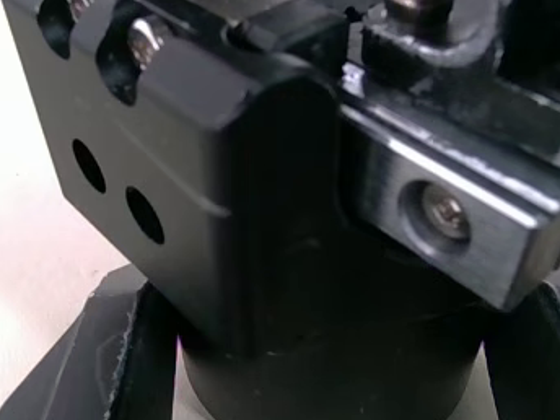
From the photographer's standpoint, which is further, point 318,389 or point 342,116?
point 318,389

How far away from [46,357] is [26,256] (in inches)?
2.19

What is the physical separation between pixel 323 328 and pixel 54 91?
0.035 meters

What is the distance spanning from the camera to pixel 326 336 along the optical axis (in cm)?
6.4

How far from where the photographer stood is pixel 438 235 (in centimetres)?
5.3

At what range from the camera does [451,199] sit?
0.167ft

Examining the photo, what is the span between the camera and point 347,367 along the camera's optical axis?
0.070 m

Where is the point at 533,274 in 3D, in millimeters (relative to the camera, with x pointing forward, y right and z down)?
(51, 20, 5)

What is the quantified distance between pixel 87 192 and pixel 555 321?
0.168 ft

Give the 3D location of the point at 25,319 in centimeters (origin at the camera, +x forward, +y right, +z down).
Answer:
(10.6, -4.3, 1.8)

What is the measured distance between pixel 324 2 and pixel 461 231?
1.06 inches

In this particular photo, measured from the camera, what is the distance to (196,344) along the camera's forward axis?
0.259 feet

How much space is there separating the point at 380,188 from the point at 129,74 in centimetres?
2.4

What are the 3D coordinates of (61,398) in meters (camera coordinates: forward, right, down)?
(0.061, -0.021, 0.018)

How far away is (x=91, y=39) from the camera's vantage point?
0.056 m

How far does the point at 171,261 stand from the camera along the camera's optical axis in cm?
5.8

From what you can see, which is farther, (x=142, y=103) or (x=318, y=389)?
(x=318, y=389)

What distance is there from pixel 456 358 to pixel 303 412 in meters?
0.019

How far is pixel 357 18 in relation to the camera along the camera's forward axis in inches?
2.46

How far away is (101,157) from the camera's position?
0.061 m
